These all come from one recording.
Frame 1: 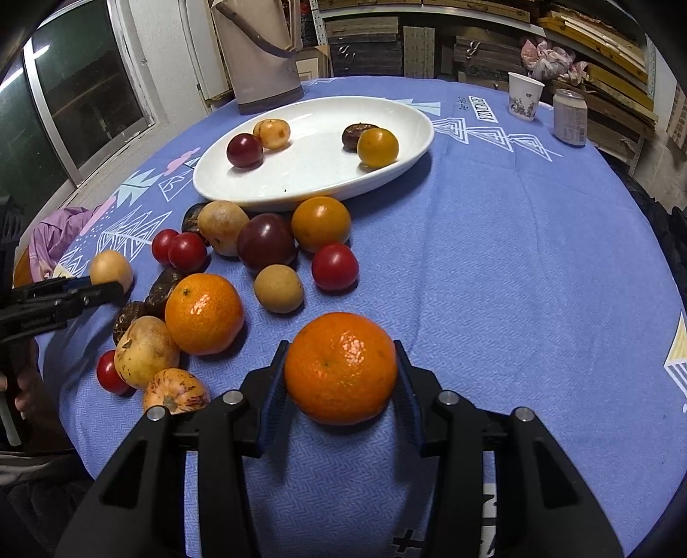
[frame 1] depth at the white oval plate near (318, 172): 9.2 inches
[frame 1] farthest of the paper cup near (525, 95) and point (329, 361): the paper cup near (525, 95)
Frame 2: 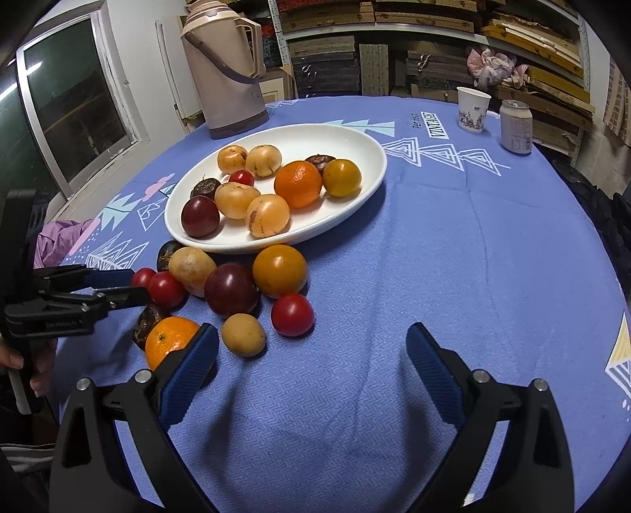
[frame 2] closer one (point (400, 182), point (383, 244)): point (383, 244)
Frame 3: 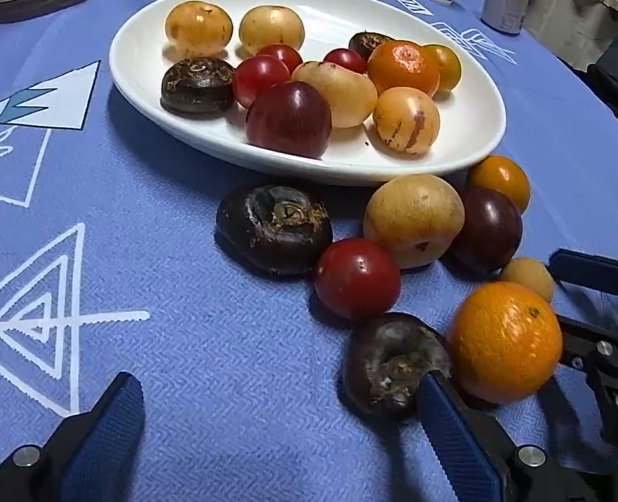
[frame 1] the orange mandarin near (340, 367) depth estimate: 3.5 inches
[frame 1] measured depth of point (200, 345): 4.8 inches
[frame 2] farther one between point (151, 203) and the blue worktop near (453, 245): point (151, 203)
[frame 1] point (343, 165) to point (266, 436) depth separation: 6.6 inches
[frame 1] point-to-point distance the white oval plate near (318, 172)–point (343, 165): 1.0 inches
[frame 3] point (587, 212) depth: 9.3 inches
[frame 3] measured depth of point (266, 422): 4.9 inches
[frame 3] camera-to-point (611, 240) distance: 8.9 inches
